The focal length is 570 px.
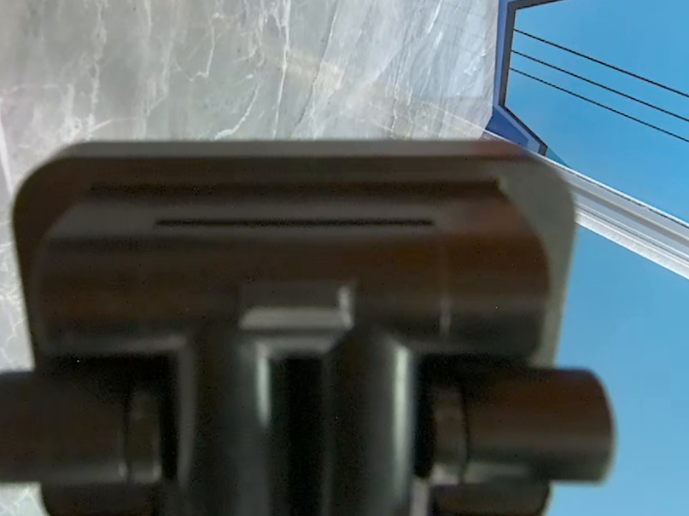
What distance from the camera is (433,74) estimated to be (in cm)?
45.0

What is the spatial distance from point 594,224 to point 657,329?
0.140m

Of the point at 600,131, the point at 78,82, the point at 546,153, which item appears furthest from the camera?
the point at 546,153

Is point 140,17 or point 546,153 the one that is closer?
point 140,17

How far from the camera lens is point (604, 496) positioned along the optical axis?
727 millimetres

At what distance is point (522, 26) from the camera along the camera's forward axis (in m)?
0.548

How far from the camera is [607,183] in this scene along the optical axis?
746 millimetres

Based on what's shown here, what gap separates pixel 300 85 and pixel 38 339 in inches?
9.26

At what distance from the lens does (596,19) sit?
1.596ft

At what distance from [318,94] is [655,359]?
0.625 m

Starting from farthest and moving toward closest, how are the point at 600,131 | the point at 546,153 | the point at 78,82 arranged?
the point at 546,153
the point at 600,131
the point at 78,82

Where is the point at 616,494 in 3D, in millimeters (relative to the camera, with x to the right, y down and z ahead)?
(316, 259, 725)

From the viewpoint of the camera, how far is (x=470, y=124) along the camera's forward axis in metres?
0.667

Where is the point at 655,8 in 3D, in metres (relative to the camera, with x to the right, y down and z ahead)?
(0.231, -0.177, 0.443)

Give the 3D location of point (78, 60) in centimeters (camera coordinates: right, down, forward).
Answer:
(-7.6, -5.3, 15.5)

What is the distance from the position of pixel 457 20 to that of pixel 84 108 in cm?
34.5

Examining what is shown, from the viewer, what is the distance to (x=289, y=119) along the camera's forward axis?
0.280 meters

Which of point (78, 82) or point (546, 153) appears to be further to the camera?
point (546, 153)

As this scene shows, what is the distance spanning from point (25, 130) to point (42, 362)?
11.5 centimetres

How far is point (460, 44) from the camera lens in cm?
47.8

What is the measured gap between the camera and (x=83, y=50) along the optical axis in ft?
0.506
